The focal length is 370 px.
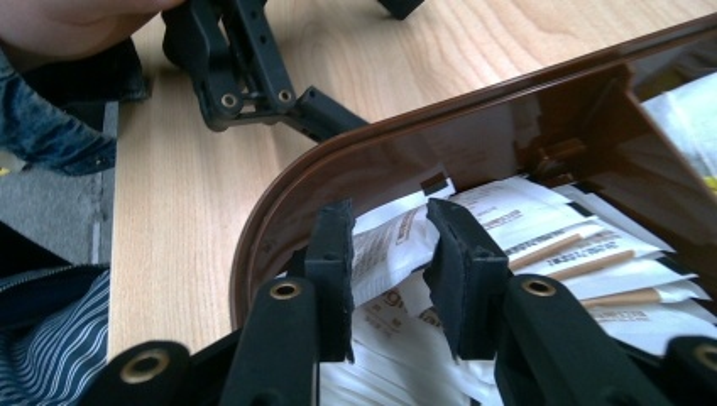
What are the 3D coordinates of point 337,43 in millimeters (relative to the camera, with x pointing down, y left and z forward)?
(-94, 12, 217)

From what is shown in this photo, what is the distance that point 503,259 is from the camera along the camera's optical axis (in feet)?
0.231

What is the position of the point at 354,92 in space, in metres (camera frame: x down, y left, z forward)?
(-0.060, 0.002, 0.198)

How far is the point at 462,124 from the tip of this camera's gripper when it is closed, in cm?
3.9

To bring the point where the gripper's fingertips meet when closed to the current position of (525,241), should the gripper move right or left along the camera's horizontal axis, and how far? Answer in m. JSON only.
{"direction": "right", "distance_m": 0.042}

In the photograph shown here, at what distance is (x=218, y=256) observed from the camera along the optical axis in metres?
0.171

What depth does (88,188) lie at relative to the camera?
1.091m

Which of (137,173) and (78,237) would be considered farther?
(78,237)

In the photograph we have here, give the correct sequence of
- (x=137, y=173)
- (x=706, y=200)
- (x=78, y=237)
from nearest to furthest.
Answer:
(x=706, y=200) < (x=137, y=173) < (x=78, y=237)

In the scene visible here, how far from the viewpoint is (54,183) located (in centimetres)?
112.5

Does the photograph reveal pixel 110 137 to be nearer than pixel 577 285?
No

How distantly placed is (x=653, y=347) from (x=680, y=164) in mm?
55

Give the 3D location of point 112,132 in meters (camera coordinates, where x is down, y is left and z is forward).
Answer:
(-0.042, 0.146, 0.218)

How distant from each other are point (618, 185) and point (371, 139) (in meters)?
0.089

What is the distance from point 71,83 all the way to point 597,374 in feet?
0.868

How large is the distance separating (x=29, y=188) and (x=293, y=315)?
1477 mm

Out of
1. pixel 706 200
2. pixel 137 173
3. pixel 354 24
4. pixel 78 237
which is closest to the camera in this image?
pixel 706 200

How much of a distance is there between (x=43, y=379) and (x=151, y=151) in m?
0.180

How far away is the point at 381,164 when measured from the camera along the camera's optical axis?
0.394 ft

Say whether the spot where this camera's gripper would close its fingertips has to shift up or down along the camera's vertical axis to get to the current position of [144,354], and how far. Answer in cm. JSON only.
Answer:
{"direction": "down", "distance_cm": 1.7}

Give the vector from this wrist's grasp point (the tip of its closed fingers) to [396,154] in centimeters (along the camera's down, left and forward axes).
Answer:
(-2.2, -0.3, 0.5)

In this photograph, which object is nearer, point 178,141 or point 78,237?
point 178,141

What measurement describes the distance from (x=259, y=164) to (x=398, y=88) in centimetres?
8.3

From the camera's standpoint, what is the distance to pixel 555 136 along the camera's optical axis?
134 millimetres

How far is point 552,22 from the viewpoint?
0.194m

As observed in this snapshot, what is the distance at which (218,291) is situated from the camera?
0.535 feet

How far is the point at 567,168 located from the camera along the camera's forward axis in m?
0.147
